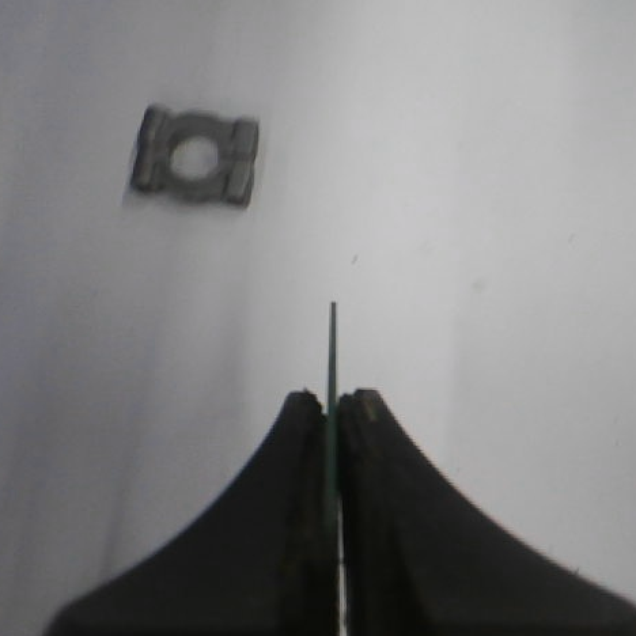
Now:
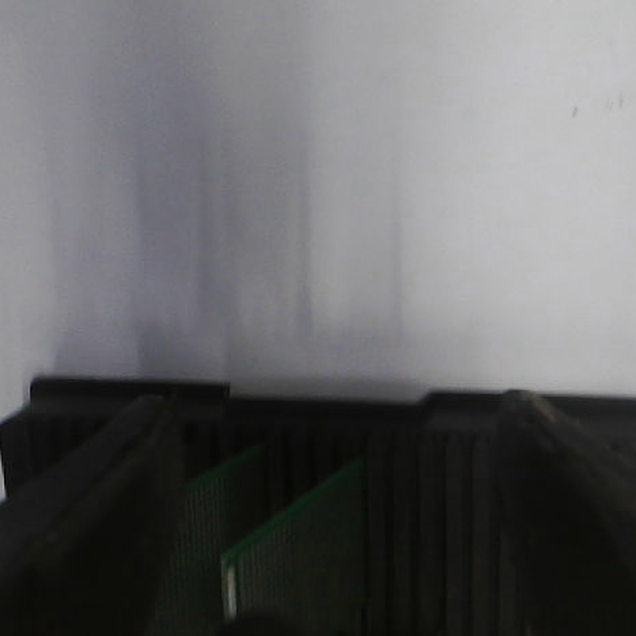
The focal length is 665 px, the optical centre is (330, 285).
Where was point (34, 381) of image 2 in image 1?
out of view
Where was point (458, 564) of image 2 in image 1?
out of view
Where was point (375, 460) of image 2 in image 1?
out of view
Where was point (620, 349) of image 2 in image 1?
out of view
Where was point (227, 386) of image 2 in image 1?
out of view
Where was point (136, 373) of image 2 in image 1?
out of view
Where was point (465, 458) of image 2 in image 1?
out of view
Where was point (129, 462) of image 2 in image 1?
on the gripper
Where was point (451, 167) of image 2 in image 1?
hidden
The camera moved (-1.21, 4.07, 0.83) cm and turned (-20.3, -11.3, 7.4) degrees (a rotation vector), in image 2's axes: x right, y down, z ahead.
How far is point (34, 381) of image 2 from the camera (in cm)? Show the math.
Match in image 1: out of view, so can't triangulate
Depth by eye ≈ 30.5 cm
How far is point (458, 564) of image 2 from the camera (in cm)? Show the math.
Match in image 1: out of view, so can't triangulate
Depth by eye ≈ 24.2 cm
